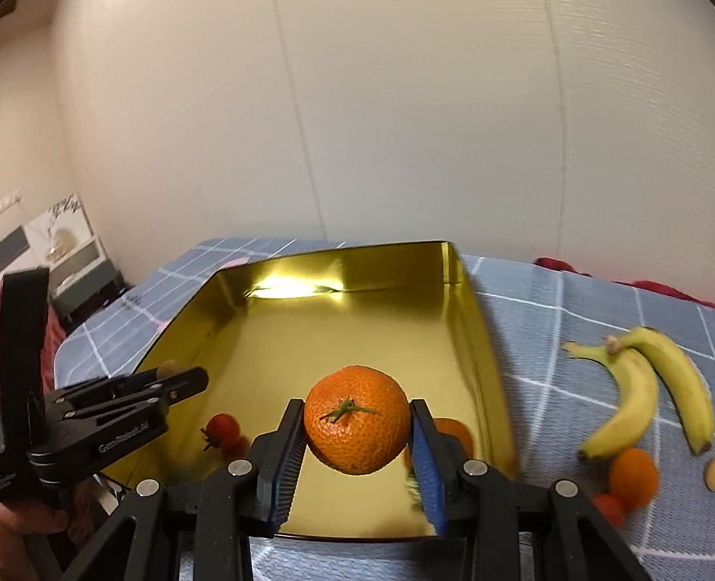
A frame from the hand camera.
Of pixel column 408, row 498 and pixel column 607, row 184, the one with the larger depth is pixel column 607, row 184.
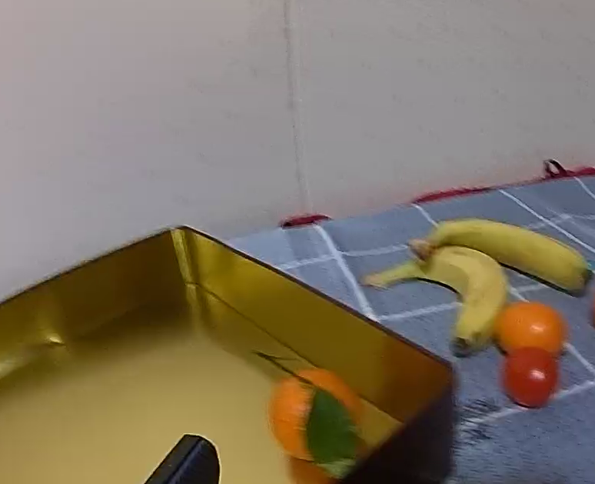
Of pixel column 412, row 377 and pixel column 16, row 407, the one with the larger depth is pixel column 16, row 407.
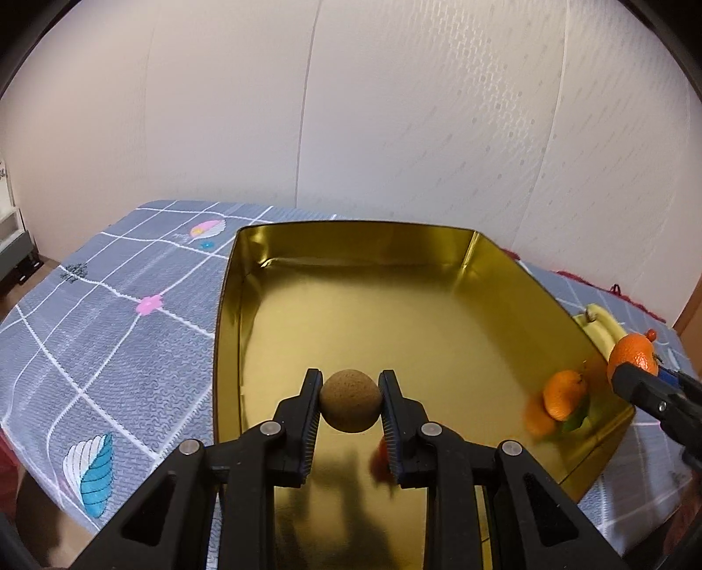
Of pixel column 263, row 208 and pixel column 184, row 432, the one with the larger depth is pixel column 263, row 208.
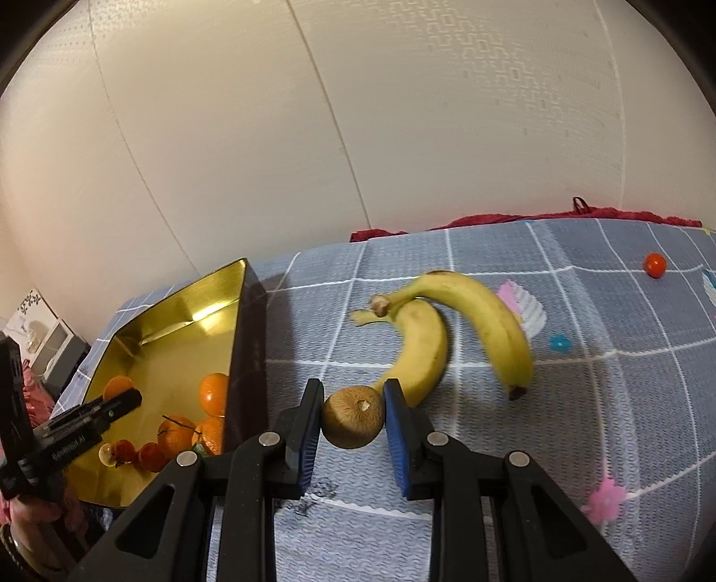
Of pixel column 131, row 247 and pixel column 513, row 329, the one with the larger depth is pixel column 131, row 247.
